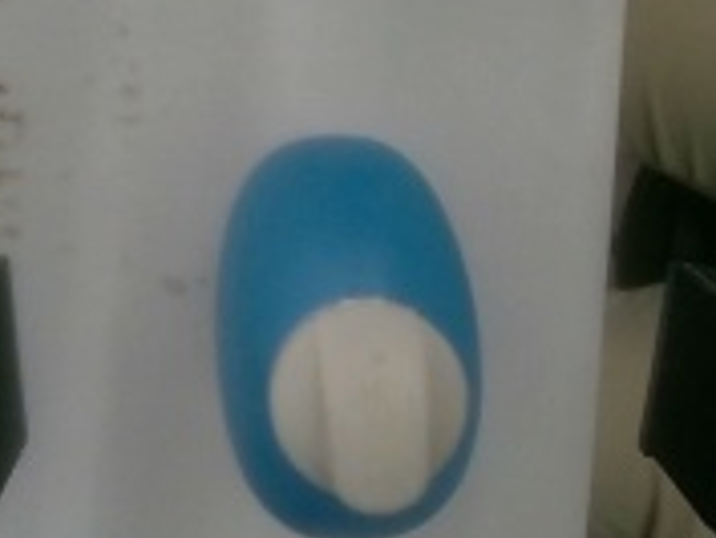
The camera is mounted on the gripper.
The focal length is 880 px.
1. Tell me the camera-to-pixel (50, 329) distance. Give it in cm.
Estimated at 31.7 cm.
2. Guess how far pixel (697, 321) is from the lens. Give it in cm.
Close to 9.7 cm.
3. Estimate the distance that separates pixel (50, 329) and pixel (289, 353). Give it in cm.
Roughly 20.0 cm in a straight line.
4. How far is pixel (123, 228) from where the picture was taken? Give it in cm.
It's 32.0 cm away.
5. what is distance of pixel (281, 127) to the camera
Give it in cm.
32.6 cm, roughly.
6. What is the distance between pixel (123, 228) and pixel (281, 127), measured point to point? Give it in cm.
Close to 7.0 cm.
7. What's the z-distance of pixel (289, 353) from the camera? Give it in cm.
Pixel (289, 353) sits about 14.7 cm away.
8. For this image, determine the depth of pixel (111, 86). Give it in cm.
Close to 31.8 cm.
